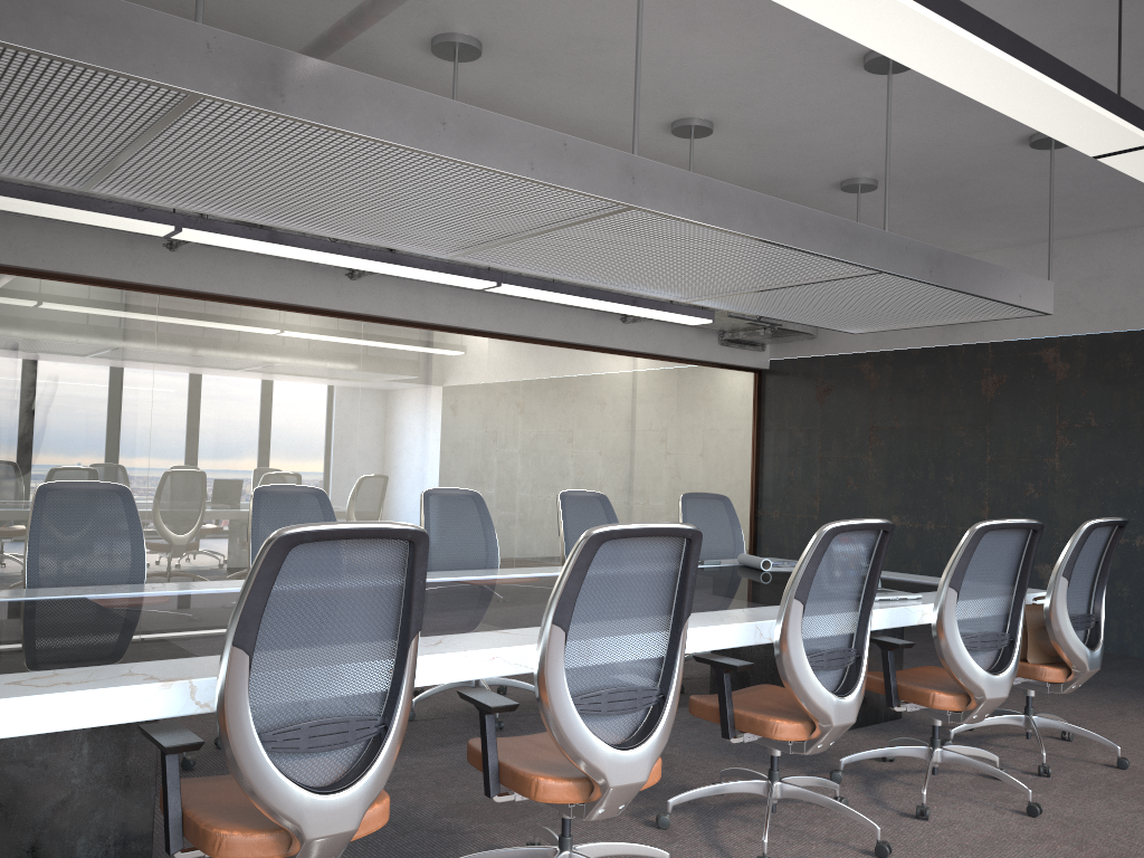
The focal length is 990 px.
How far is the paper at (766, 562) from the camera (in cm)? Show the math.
Opposite edges: (736, 558), (794, 567)
Physical span: about 35.2 cm
Span in the image = sqrt((794 - 736)^2 + (567 - 558)^2) = 59 px
Depth = focal length * physical span / span in the image = 990 * 35.2 / 59 = 590.6 cm
